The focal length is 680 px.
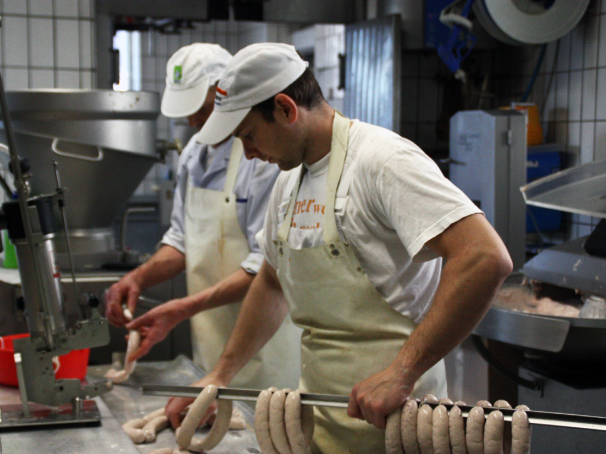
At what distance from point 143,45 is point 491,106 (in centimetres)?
581

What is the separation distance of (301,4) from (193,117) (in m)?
2.46

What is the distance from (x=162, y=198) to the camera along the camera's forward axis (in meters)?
5.41

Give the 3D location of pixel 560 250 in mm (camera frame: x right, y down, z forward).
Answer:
(829, 75, 2191)

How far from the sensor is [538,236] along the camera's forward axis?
373 centimetres

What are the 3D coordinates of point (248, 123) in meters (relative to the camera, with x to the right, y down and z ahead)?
(-0.11, -0.21, 1.41)

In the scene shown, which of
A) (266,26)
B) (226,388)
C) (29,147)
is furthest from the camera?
(266,26)

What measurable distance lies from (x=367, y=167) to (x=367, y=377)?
16.2 inches

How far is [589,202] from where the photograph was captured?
2066mm

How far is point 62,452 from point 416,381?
0.69m

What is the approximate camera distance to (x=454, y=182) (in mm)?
3537

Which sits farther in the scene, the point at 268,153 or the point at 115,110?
the point at 115,110

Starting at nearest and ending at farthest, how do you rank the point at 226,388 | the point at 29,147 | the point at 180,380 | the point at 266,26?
the point at 226,388, the point at 180,380, the point at 29,147, the point at 266,26

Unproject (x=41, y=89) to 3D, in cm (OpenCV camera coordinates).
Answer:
(-91, -48, 238)

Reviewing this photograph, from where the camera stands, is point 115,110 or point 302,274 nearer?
point 302,274

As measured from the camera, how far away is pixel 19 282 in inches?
91.9

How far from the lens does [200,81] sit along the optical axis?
203 centimetres

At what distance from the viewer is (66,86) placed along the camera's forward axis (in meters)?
3.35

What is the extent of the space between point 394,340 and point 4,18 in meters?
2.75

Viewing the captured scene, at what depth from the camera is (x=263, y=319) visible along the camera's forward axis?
174 centimetres

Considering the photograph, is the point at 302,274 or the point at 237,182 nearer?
the point at 302,274

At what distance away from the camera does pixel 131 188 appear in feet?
8.75

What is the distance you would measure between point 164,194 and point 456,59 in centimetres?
242
